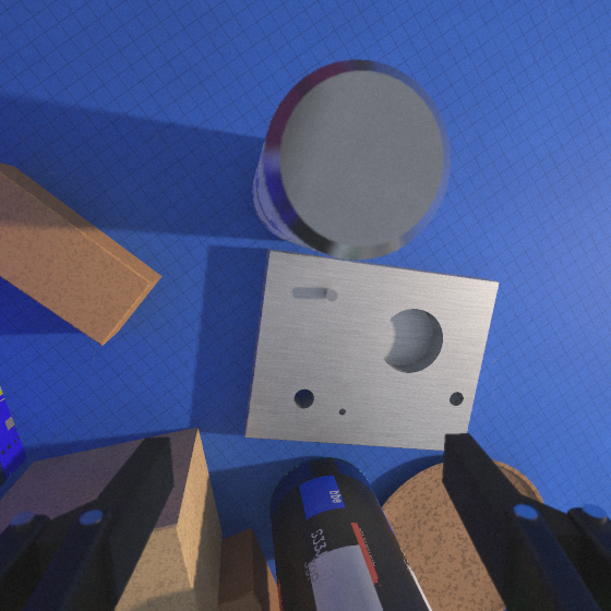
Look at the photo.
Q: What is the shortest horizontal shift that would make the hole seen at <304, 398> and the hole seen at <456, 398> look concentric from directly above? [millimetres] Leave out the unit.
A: 93
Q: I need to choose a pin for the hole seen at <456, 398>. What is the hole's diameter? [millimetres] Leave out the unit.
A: 9
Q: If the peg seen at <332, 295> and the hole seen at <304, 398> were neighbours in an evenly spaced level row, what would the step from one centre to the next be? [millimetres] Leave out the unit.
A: 62
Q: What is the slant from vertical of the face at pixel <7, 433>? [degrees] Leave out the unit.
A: 0
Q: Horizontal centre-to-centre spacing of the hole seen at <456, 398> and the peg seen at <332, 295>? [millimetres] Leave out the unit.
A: 103
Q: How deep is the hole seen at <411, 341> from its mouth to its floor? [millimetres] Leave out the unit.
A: 14
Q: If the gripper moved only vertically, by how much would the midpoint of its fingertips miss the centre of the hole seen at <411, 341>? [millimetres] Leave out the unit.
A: 78
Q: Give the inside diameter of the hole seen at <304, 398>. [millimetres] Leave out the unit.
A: 12
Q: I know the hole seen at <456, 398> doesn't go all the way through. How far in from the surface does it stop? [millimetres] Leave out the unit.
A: 8
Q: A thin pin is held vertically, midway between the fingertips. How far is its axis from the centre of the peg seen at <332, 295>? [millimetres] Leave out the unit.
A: 45
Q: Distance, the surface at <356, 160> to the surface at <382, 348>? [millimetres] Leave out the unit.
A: 169
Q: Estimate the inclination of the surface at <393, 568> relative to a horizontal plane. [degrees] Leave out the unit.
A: 90
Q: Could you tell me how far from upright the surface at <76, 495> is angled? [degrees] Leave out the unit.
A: 0
